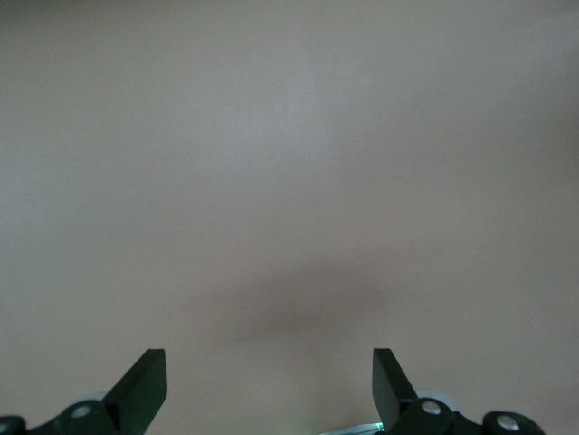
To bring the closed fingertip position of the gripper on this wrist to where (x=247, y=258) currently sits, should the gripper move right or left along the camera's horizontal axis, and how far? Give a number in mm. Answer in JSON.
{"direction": "left", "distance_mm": 68}

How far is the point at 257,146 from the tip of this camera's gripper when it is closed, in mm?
468

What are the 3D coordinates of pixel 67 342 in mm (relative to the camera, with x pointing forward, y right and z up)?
(632, -409, -219)

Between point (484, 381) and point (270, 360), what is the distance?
15.57 inches

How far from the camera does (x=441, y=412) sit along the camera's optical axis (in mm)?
101

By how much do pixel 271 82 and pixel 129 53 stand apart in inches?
9.38

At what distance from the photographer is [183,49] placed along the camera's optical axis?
0.572m

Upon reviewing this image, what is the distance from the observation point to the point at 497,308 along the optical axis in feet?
2.046

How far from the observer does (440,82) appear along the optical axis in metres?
0.578

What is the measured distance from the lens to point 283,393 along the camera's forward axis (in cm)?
64.4

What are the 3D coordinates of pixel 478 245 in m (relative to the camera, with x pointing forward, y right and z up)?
(0.610, 0.325, -0.041)

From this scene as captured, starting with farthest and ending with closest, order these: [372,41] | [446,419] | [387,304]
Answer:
[387,304] > [372,41] > [446,419]

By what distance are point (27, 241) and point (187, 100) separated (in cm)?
37.6

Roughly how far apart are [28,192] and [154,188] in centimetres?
21.9

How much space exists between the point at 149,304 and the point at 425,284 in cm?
49.1

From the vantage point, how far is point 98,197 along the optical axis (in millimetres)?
600

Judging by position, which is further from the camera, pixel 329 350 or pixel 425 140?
pixel 329 350

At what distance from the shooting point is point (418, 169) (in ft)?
1.951

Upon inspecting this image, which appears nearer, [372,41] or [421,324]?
[372,41]

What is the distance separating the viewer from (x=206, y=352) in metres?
0.634

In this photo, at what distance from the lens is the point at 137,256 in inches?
24.12

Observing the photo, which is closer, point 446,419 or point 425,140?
point 446,419

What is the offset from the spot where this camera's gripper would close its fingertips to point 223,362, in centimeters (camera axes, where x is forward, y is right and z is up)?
(47.2, -11.6, -19.3)

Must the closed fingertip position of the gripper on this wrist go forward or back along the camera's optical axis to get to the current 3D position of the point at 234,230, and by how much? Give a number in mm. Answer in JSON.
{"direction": "forward", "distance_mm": 443}

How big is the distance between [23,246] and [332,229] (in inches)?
21.40

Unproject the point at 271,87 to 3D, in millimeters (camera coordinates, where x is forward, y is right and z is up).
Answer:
(579, -34, 221)

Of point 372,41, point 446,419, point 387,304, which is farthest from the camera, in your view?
point 387,304
